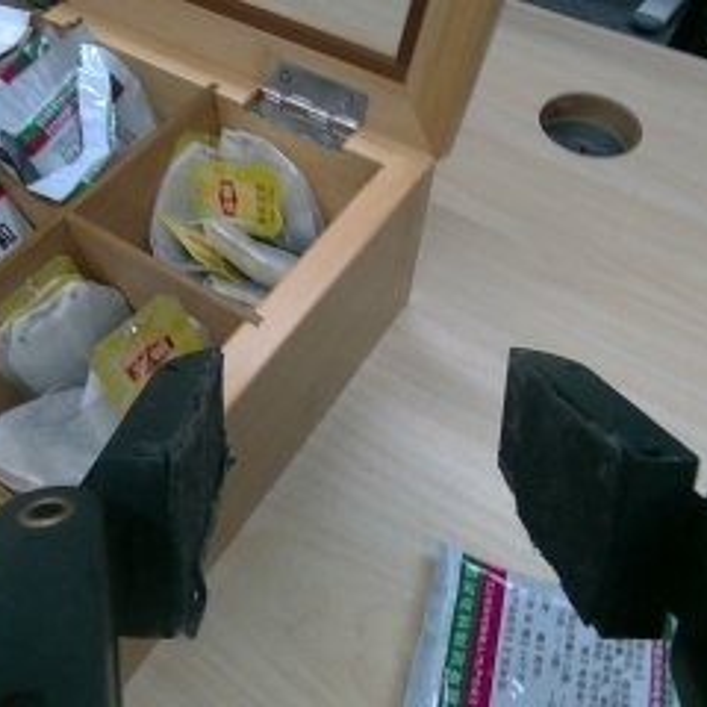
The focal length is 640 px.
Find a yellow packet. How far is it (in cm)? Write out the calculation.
Position in the image: (154, 337)
Edge pixels: (103, 384), (188, 315)
Span in the image = √((188 − 103)² + (384 − 315)²) = 109 px
Actual span ≈ 2.8 cm
Depth = focal length × actual span / span in the image = 640 × 2.8 / 109 = 16.4 cm
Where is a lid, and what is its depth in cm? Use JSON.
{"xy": [216, 39], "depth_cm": 22.0}
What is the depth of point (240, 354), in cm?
16.0
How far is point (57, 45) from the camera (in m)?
0.214
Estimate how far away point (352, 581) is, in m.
0.202
